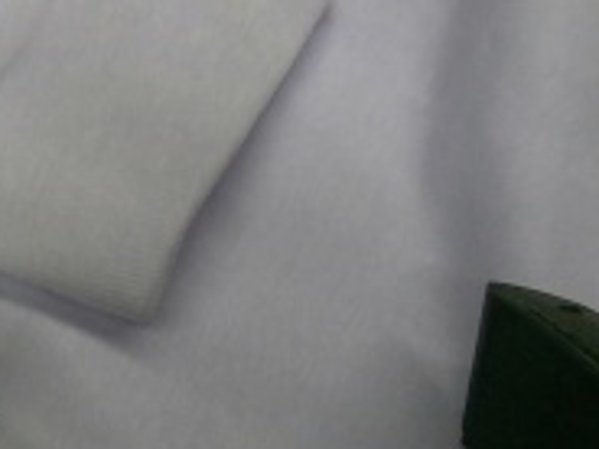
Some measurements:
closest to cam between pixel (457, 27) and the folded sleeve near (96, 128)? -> Should be the folded sleeve near (96, 128).
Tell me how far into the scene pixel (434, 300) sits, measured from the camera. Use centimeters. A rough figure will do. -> The depth is 10 cm.
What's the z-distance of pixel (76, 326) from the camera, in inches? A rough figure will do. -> It's 4 in away.
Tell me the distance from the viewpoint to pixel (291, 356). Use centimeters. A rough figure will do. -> Maybe 10 cm.
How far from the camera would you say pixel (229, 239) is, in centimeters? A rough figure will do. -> Pixel (229, 239) sits about 10 cm away.
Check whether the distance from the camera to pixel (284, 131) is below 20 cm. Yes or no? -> Yes.
